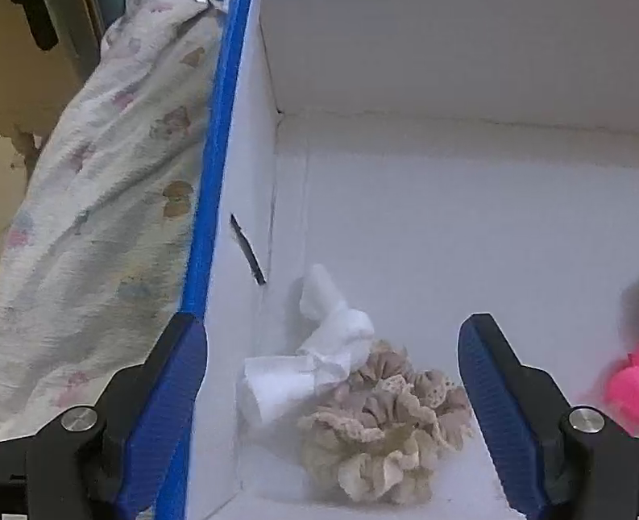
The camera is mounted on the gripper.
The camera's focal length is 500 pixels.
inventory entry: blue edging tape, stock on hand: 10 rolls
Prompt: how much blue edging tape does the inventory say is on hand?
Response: 10 rolls

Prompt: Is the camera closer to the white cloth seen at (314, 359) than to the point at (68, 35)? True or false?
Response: True

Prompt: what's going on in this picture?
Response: a two-fingered gripper is held over a white box with a ruffled beige scrunchie, a knotted white item and something bright pink inside, and a patterned cloth lies outside the box.

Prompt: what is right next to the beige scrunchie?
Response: a knotted white item is right next to it.

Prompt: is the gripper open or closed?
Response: it's open, with its two fingers apart.

